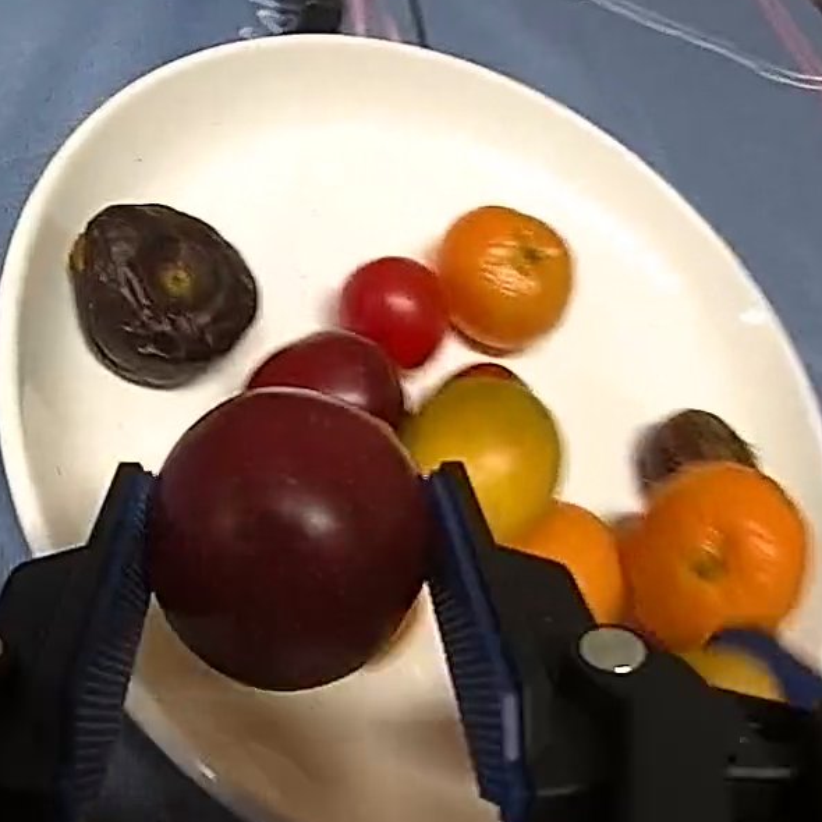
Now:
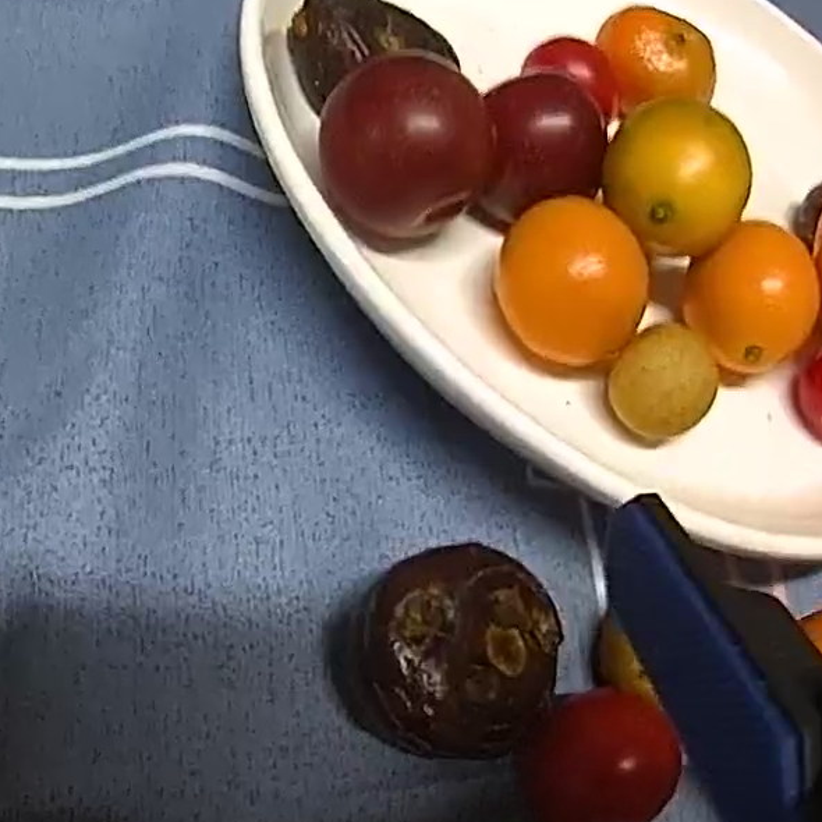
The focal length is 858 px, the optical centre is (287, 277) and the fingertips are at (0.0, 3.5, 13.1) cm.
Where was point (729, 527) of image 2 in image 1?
out of view
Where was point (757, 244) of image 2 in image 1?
[559, 539]
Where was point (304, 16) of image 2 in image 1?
[83, 246]
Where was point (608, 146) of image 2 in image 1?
[402, 426]
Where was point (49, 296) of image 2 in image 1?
out of view
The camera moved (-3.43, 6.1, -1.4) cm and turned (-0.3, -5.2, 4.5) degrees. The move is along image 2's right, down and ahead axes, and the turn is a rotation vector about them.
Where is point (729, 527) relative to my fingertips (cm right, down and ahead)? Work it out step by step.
Same point in image 1: out of view, so can't triangulate
Estimated depth ≈ 14.0 cm
Right of the camera ≈ 8.2 cm
Down from the camera ≈ 4.7 cm
Offset = (right, down, depth) - fingertips = (8.2, 4.7, 14.0) - (0.0, 3.5, 13.1) = (8.2, 1.2, 0.9) cm
Would the fingertips close on that exact spot? no
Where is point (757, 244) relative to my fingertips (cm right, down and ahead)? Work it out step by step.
Same point in image 1: (559, 539)
Lens distortion: too large to triangulate
Estimated depth ≈ 18.4 cm
Right of the camera ≈ 11.3 cm
Down from the camera ≈ -0.8 cm
Offset = (right, down, depth) - fingertips = (11.3, -0.8, 18.4) - (0.0, 3.5, 13.1) = (11.3, -4.3, 5.3) cm
Would the fingertips close on that exact spot? no
